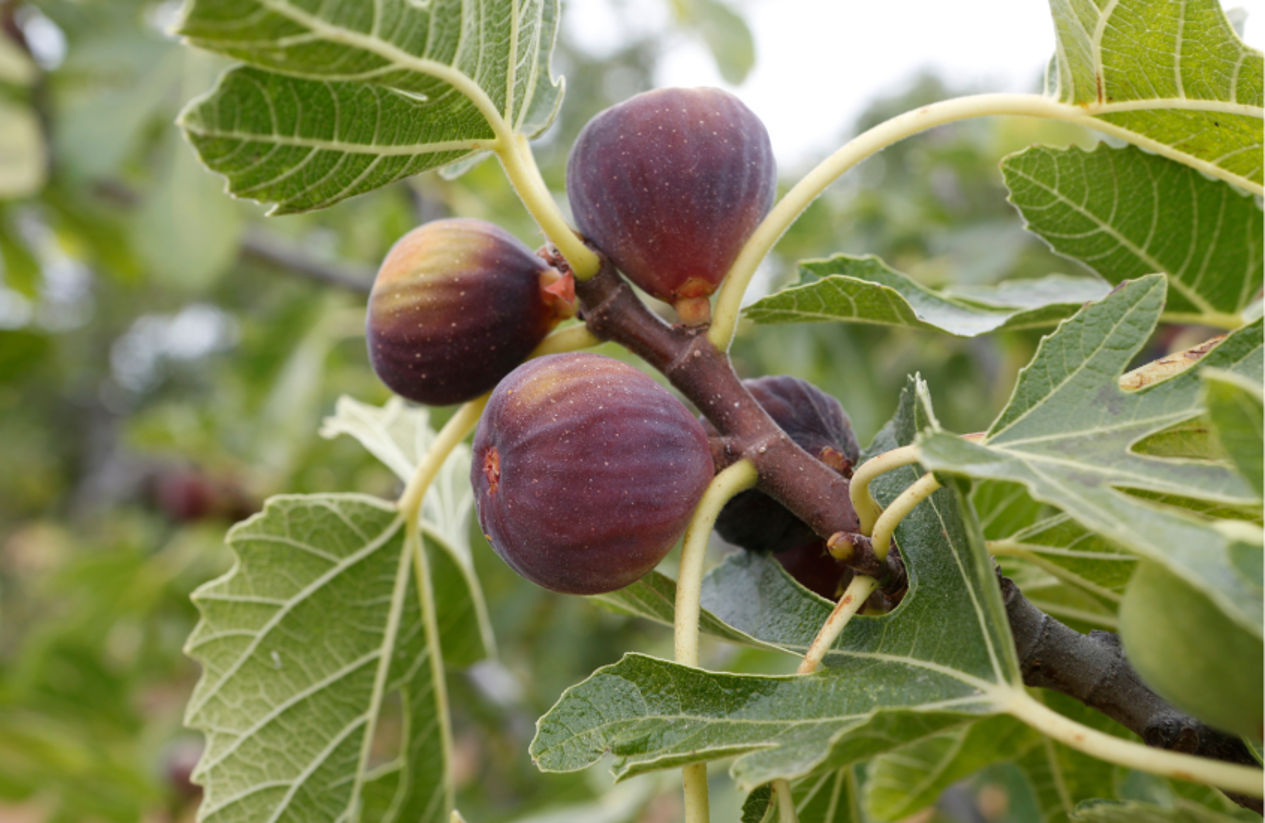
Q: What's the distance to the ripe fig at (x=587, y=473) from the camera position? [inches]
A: 9.8 inches
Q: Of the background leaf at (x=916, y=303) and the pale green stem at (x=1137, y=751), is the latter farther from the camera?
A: no
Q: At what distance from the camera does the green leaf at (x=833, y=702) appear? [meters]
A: 0.235 meters
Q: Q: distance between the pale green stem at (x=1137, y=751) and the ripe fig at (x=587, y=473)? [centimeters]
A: 10.8 centimeters
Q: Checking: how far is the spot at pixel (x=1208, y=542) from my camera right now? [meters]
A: 0.194 meters
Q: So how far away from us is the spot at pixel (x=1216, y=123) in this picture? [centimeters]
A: 29.0 centimeters
